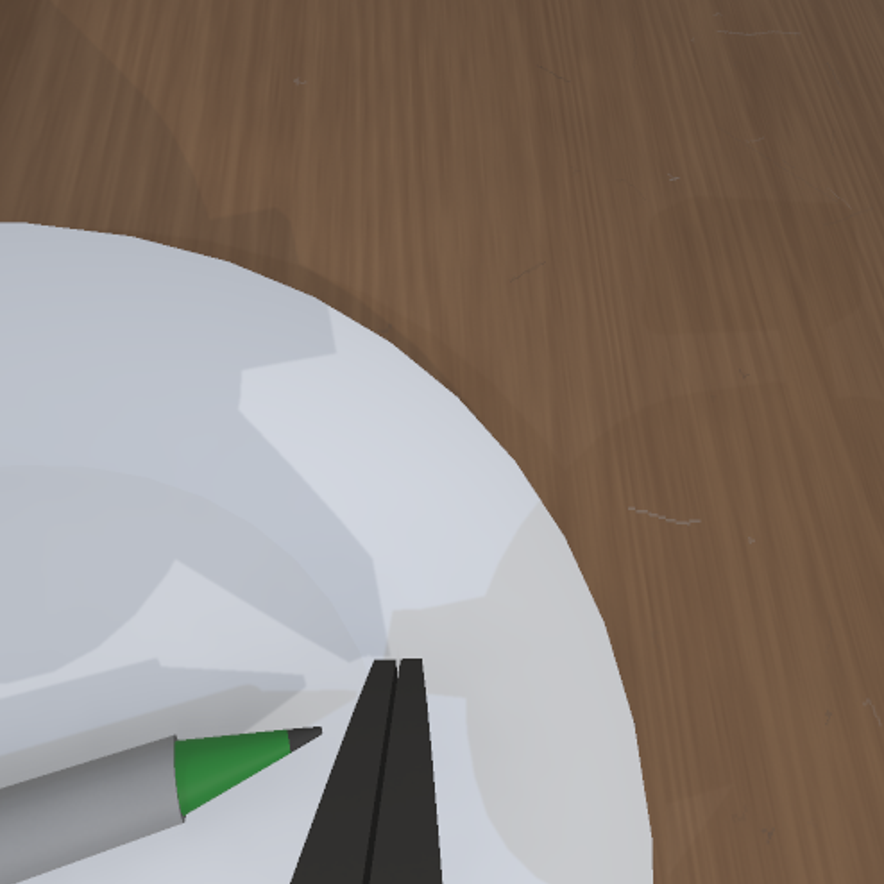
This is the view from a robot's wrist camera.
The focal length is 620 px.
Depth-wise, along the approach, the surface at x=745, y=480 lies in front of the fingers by 7.0 cm.
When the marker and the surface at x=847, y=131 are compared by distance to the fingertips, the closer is the marker.
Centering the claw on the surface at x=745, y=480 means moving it 10.0 cm to the right and 1.9 cm up.
